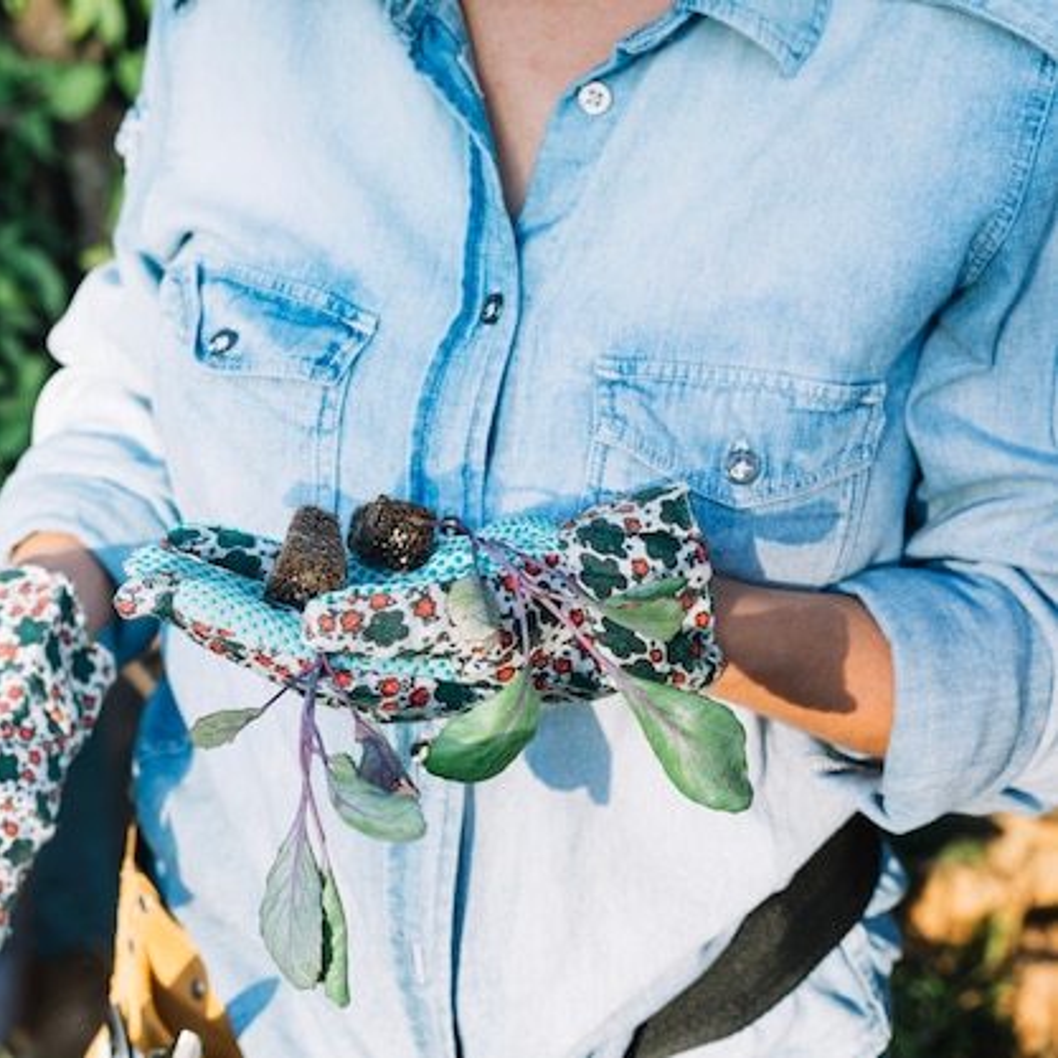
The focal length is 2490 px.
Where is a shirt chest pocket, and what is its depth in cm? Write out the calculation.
Pixel: (747, 457)
Edge pixels: (600, 397), (858, 506)
Size in pixels = √((858 − 600)² + (506 − 397)²) = 280 px
Physical size ≈ 12.1 cm
Depth = focal length × physical size ÷ size in pixels = 2490 × 12.1 ÷ 280 = 107.6 cm
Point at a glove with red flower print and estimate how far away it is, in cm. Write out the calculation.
Pixel: (452, 607)
Edge pixels: (123, 612), (706, 602)
Size in pixels = √((706 − 123)² + (612 − 602)²) = 583 px
Physical size ≈ 23.5 cm
Depth = focal length × physical size ÷ size in pixels = 2490 × 23.5 ÷ 583 = 100.4 cm
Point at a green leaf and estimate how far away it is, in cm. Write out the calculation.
Pixel: (295, 912)
Edge pixels: (293, 828), (298, 985)
Size in pixels = √((298 − 293)² + (985 − 828)²) = 157 px
Physical size ≈ 6.1 cm
Depth = focal length × physical size ÷ size in pixels = 2490 × 6.1 ÷ 157 = 96.7 cm
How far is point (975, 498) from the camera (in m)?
1.086
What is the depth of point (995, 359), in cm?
106.0
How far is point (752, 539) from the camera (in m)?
1.090
